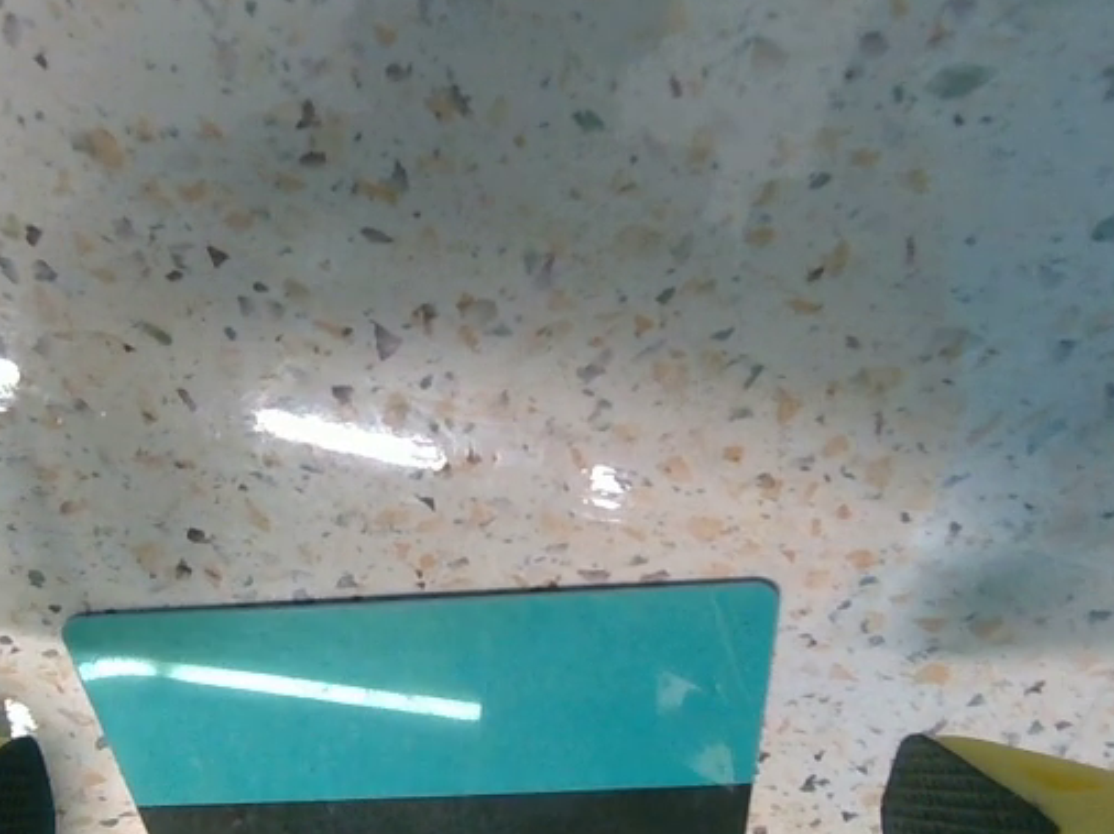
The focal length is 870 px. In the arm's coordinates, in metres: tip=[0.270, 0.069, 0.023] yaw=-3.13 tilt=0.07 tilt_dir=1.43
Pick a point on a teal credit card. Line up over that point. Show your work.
Teal credit card: pixel (518, 731)
Going straight down, the gripper lands at: (467, 675)
Gap right in the picture ≈ 0.007 m
Gap up in the picture ≈ -0.010 m
Picture right, in the arm's axes = (cos(yaw), sin(yaw)) = (cos(-3.13), sin(-3.13)) = (-1.000, -0.012)
Picture up, in the arm's axes = (-sin(yaw), cos(yaw)) = (0.012, -1.000)
Move = gap right × picture right + gap up × picture up = 0.007 × (-1.000, -0.012) + (-0.010) × (0.012, -1.000) = (-0.007, 0.010) m
New position = tip + move = (0.270, 0.069) + (-0.007, 0.010) = (0.263, 0.079) m
Distance to move = √((-0.007)² + 0.010²) = 0.012 m
Lined up before the move (within 0.02 m)? 0.012 < 0.02, so yes
